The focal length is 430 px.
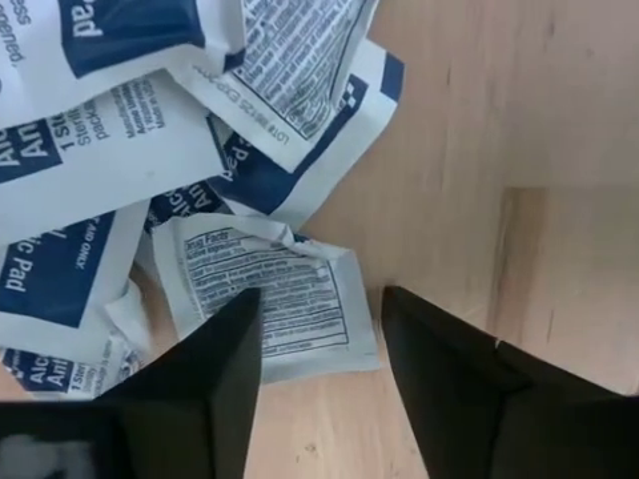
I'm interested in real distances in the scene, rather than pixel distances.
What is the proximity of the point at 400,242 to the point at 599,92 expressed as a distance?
0.163 feet

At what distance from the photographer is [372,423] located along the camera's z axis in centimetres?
11.6

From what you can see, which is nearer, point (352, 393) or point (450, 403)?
point (450, 403)

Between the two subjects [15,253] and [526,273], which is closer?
[15,253]

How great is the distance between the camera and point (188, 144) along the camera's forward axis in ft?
0.211

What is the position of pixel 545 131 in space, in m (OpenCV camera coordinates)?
(0.046, -0.022, 0.093)

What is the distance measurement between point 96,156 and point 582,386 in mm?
80

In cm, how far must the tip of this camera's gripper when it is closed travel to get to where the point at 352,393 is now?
2.2

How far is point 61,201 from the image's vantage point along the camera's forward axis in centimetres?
6.3

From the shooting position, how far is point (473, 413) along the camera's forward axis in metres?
0.073

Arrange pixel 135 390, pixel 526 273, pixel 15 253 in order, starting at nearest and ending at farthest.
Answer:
1. pixel 135 390
2. pixel 15 253
3. pixel 526 273

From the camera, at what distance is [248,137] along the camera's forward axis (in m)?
0.067

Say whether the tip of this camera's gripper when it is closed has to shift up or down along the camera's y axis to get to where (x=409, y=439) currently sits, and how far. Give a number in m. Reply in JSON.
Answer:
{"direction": "down", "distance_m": 0.035}

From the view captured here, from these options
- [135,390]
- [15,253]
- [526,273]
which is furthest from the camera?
[526,273]

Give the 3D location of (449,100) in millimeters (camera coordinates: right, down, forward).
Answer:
(26, -28, 89)

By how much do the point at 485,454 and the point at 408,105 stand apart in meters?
0.064

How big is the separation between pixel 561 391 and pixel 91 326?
0.289ft

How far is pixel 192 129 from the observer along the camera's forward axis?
6.4 cm

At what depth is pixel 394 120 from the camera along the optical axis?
0.294 feet

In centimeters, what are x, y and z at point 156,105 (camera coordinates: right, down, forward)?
(-2.4, -1.9, 6.1)

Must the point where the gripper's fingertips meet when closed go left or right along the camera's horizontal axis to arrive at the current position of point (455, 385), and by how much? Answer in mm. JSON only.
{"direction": "right", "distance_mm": 21}

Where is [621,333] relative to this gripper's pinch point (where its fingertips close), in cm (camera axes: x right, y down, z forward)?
(7.0, 0.4, 0.1)

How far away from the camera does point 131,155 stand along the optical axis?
0.207ft

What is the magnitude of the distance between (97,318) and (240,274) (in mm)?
32

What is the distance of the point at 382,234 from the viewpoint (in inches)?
3.85

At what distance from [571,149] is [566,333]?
0.147 feet

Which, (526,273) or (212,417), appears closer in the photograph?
(212,417)
